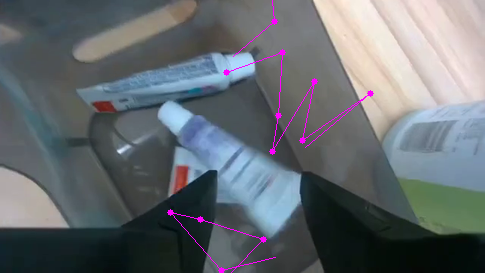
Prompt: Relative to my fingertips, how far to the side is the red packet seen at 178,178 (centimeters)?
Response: left: 5.0

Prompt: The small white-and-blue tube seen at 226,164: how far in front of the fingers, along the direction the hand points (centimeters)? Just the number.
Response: 4.1

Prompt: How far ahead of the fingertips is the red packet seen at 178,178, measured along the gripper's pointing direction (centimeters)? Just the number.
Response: 4.2

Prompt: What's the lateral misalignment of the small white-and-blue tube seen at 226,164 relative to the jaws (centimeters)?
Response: left: 1.9

